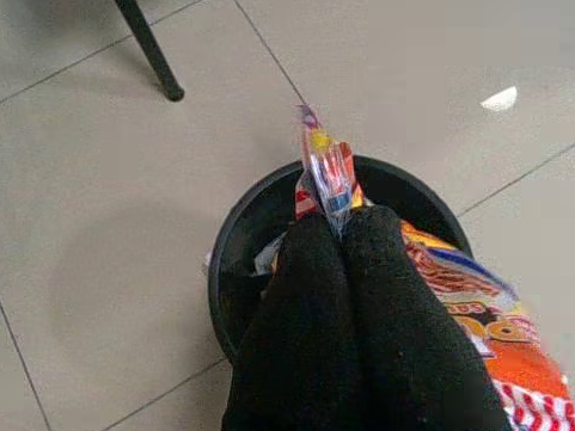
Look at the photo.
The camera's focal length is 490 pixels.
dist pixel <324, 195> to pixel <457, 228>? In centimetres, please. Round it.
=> 38 centimetres
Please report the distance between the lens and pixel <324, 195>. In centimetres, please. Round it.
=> 10 centimetres
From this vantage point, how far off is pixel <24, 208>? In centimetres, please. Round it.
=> 69 centimetres
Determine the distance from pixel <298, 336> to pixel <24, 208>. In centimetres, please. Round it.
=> 73 centimetres
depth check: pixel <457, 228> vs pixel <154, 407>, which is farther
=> pixel <154, 407>
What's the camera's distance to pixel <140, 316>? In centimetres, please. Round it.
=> 65 centimetres
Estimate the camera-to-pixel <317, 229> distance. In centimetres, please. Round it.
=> 8 centimetres
